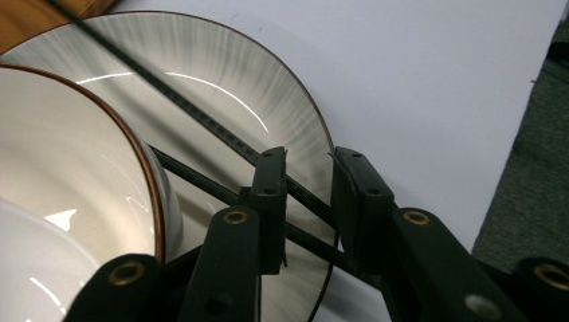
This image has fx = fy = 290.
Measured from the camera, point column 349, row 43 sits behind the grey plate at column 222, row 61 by 3.1 centimetres.
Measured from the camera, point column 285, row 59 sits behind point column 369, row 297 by 3.2 centimetres.
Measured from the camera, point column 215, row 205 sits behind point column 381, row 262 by 6.3 centimetres.
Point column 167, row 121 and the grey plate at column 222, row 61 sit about 4.2 centimetres from each other.
